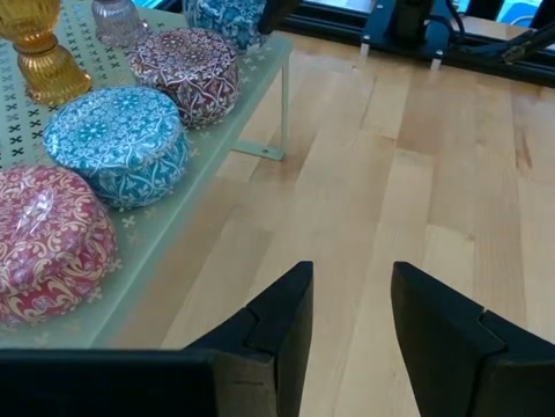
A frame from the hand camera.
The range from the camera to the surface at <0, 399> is 3.9 centimeters.
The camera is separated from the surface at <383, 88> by 51.5 centimeters.
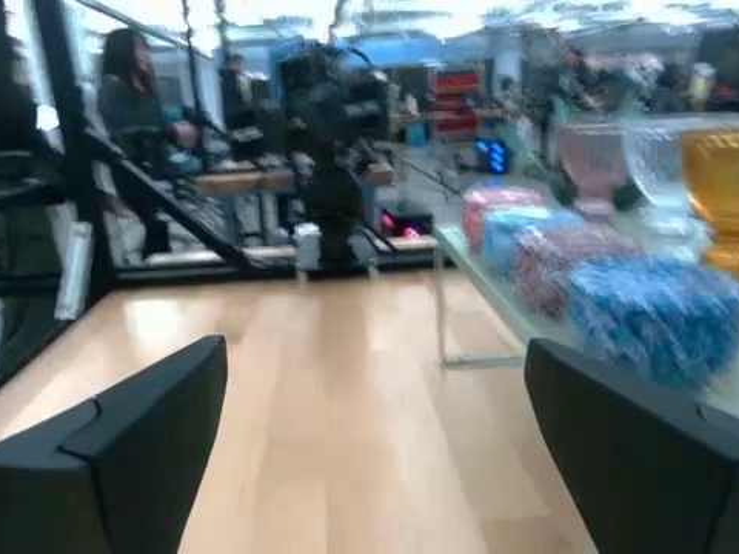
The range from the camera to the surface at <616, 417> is 7.9 centimeters.
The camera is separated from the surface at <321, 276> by 74.4 centimeters.
